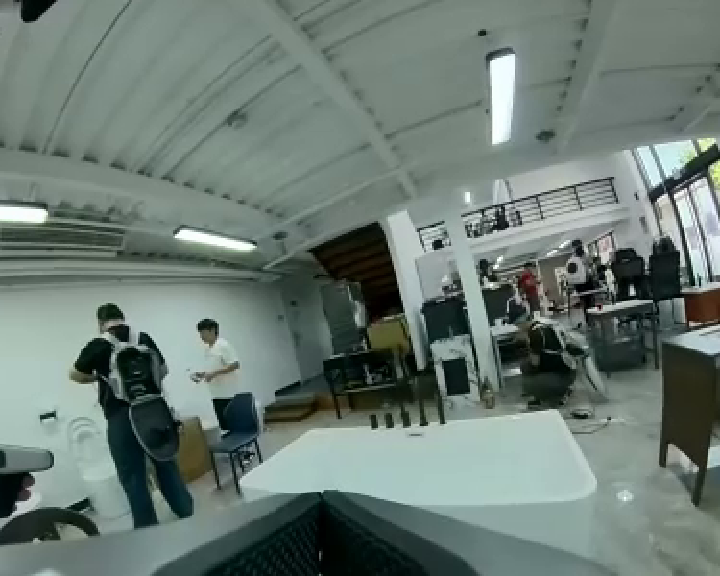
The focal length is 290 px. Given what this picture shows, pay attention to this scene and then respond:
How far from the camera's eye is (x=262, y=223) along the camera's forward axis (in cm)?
430.1

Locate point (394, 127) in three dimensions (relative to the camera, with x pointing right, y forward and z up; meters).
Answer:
(0.406, 3.196, 1.800)

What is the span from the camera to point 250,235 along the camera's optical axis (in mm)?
4807

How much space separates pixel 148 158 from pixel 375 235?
4.17 metres

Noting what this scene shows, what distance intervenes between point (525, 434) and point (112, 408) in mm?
2985

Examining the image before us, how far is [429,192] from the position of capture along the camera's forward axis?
4645 mm

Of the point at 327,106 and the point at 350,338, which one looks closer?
the point at 327,106

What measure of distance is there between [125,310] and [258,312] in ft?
9.67

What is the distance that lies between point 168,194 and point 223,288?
313.0 centimetres

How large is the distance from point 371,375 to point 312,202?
2943 mm

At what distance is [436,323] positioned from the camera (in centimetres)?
480.7

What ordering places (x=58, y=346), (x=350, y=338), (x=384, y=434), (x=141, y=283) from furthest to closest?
(x=350, y=338), (x=141, y=283), (x=58, y=346), (x=384, y=434)

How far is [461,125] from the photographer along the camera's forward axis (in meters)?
3.39

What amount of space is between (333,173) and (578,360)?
146.48 inches

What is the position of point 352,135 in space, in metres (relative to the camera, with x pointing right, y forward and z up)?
(-0.057, 3.153, 1.689)

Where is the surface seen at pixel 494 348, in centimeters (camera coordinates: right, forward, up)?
(194.1, 396.1, -80.2)

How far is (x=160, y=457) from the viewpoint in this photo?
5.679ft

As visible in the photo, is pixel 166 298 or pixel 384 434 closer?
pixel 384 434

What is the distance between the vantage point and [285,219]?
15.143 ft

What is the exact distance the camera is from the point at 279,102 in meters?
2.39

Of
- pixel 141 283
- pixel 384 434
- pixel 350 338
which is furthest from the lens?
pixel 350 338

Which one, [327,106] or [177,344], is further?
[177,344]

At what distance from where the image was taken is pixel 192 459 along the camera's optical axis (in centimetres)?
287.9
